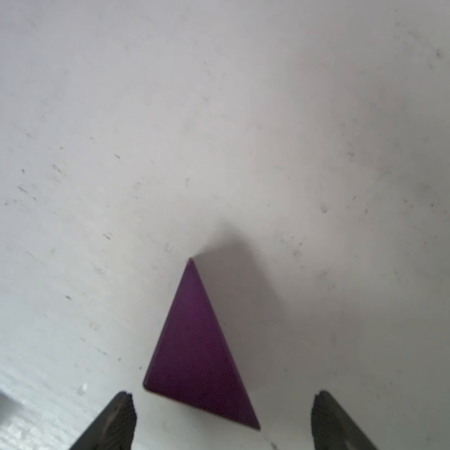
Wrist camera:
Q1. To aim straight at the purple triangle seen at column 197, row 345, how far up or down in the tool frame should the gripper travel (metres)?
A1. Up by 0.021 m

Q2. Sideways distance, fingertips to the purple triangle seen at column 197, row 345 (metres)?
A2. Left by 0.009 m

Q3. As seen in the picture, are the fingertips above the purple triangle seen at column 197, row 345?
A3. No

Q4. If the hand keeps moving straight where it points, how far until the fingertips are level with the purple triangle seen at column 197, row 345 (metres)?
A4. About 0.005 m

